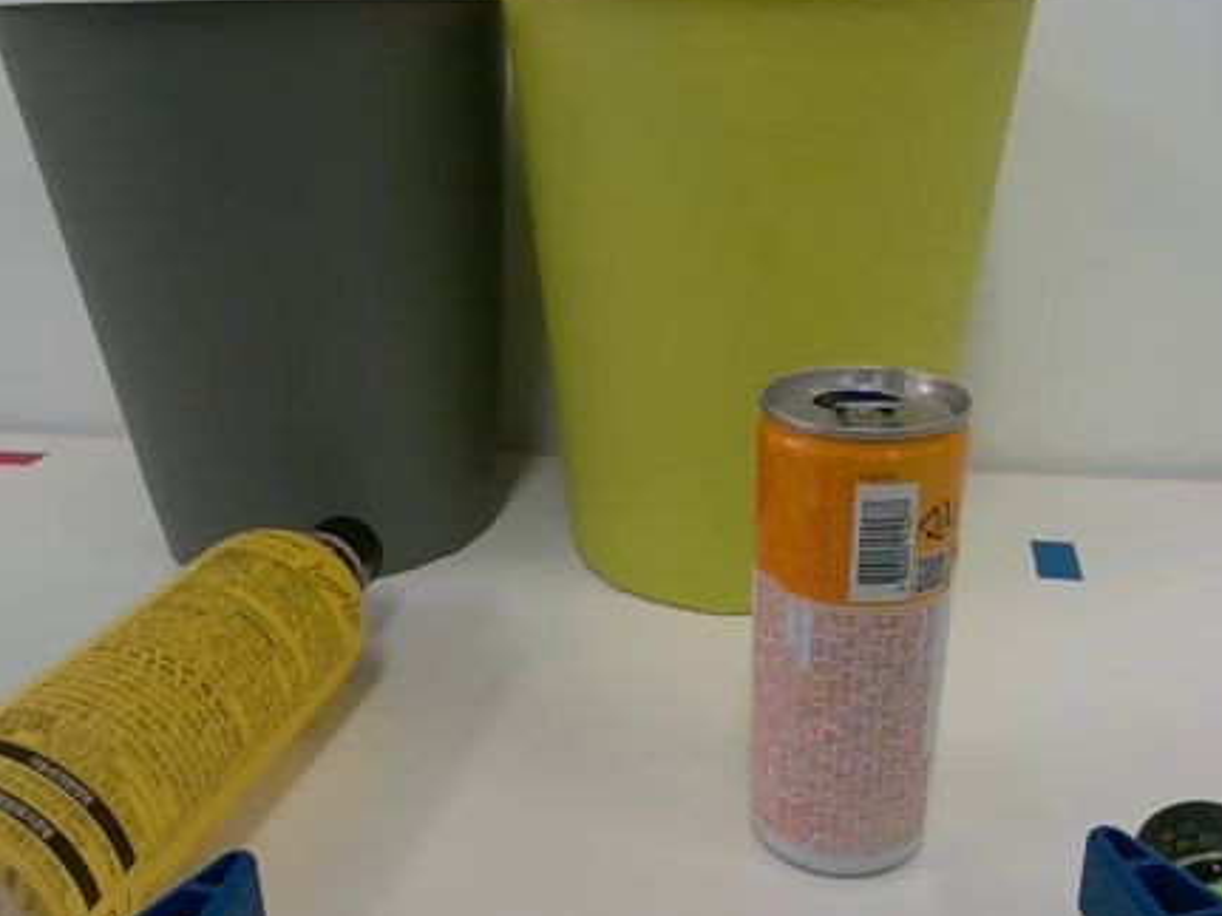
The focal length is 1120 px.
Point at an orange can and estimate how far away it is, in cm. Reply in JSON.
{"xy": [857, 636], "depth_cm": 27.4}
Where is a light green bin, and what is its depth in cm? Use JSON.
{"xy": [752, 262], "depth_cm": 37.7}
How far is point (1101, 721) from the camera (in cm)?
37.7
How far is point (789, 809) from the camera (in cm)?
30.5
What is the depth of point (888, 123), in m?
0.356
